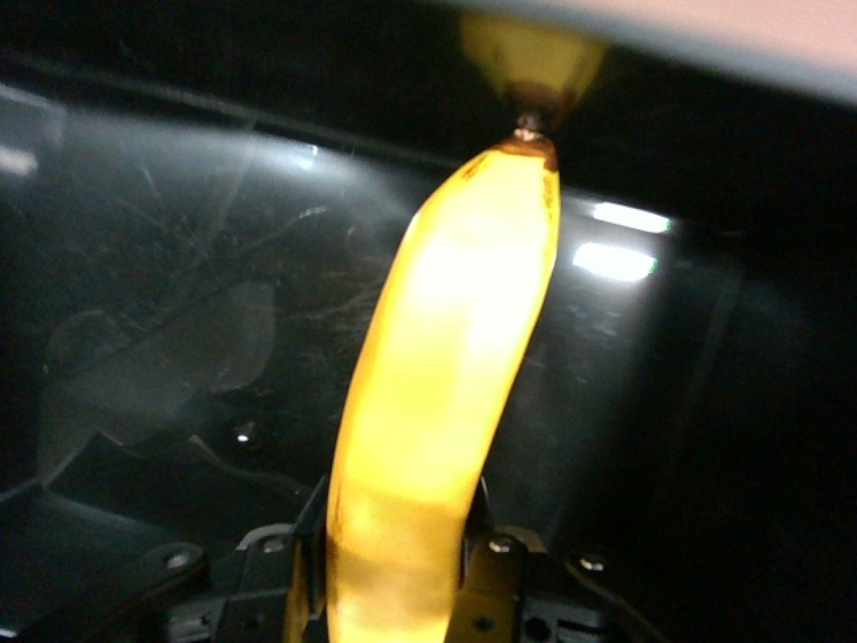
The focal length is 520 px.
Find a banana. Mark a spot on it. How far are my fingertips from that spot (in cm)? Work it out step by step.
Where the fingertips would meet: at (400, 523), depth ~ 16.4 cm
Banana: at (455, 348), depth ~ 10.8 cm
Ahead = object depth - fingertip depth = 10.8 - 16.4 = -5.6 cm
Right of the fingertips ~ 1.5 cm
Down from the fingertips ~ -5.8 cm
Distance = sqrt(ahead**2 + right**2 + down**2) = sqrt((-5.6)**2 + 1.5**2 + (-5.8)**2) = 8.2 cm
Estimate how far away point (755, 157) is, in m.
0.11
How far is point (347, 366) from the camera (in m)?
0.18
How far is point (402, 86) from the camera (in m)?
0.12
